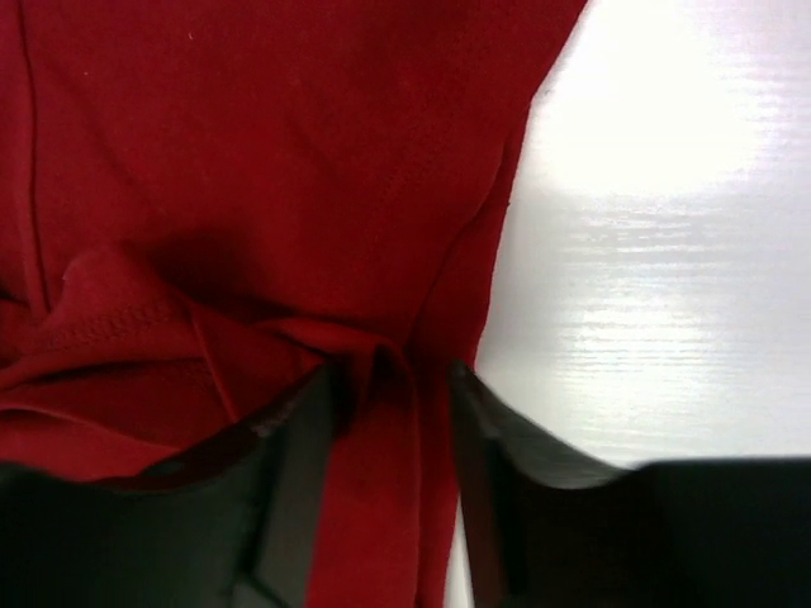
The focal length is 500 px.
To grasp the red fabric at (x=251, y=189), the jaws have to slide left.
